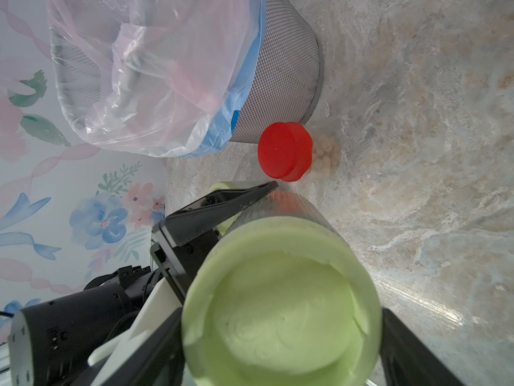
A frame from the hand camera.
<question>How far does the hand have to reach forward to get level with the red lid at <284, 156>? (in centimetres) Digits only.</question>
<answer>20.0</answer>
